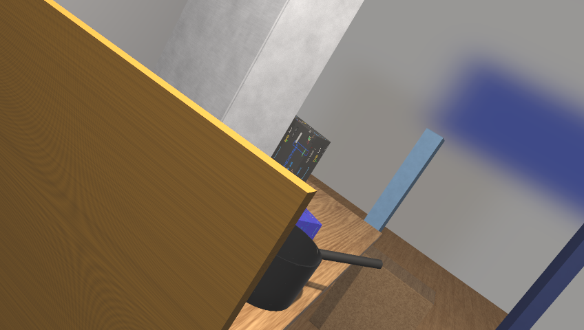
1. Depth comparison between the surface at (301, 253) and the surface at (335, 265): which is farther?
the surface at (335, 265)
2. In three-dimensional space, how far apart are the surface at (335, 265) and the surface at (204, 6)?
about 0.801 m
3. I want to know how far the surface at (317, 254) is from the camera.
about 0.862 m
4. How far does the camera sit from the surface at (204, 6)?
about 1.067 m
